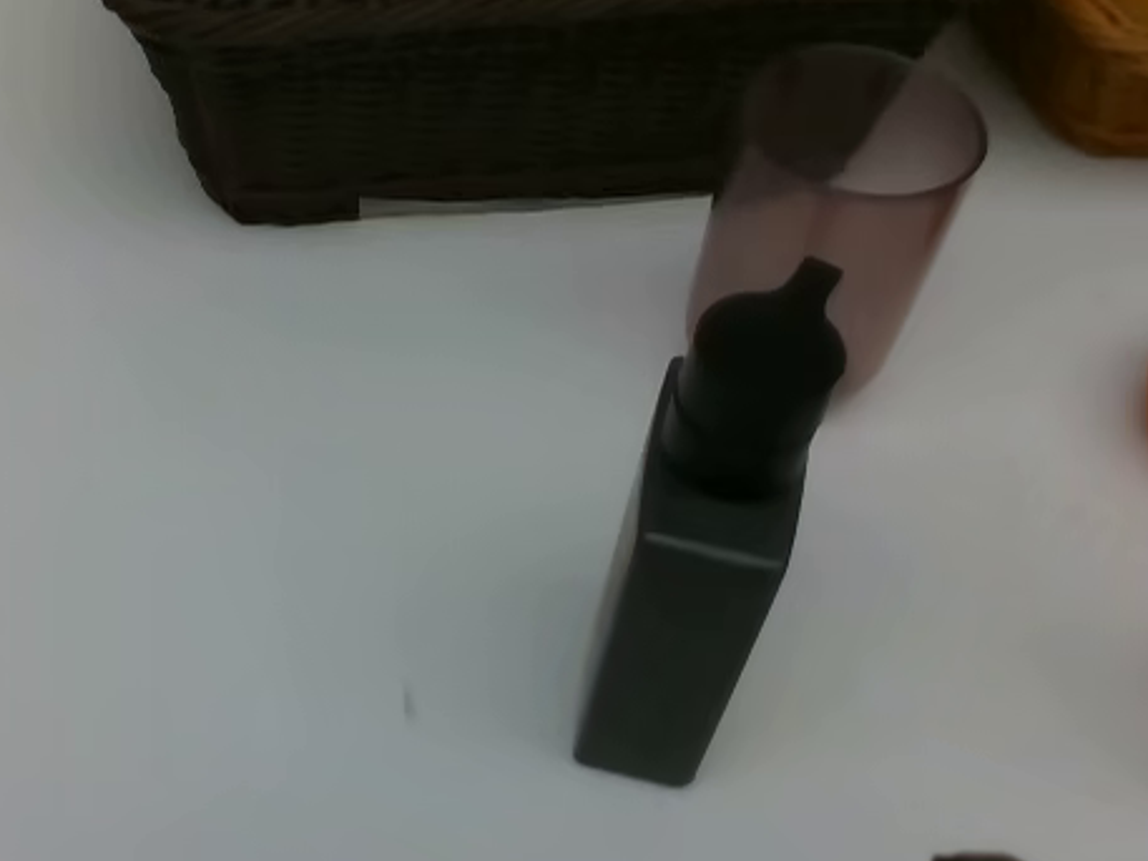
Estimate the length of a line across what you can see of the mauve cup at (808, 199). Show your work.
Physical size ≈ 6.2 cm
Opposite edges: (733, 171), (937, 248)
Apparent size = √((937 - 733)² + (248 - 171)²) = 218 px
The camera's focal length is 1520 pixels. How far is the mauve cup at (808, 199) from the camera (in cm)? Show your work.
Distance from the camera = focal length · physical size / apparent size = 1520 · 6.2 / 218 = 43.2 cm
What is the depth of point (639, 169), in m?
0.529
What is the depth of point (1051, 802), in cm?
41.5
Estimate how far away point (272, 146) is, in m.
0.500
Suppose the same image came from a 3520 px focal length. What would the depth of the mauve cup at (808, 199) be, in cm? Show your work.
Distance from the camera = focal length · physical size / apparent size = 3520 · 6.2 / 218 = 100.1 cm
